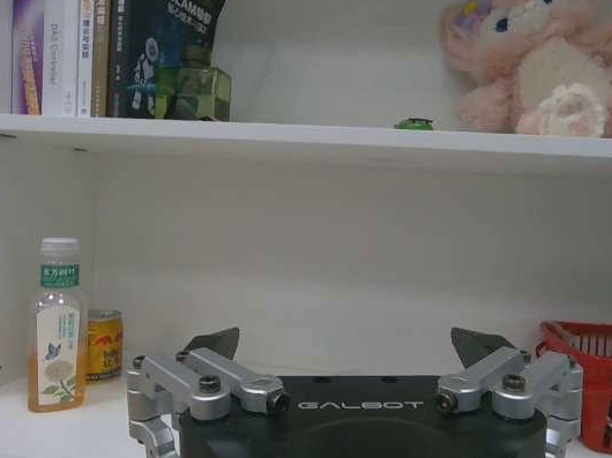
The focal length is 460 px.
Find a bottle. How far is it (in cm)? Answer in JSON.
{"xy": [58, 340], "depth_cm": 53.0}
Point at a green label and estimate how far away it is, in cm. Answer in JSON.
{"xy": [56, 275], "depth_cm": 53.4}
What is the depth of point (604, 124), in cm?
48.3
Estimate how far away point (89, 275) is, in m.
0.759
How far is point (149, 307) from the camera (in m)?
0.758
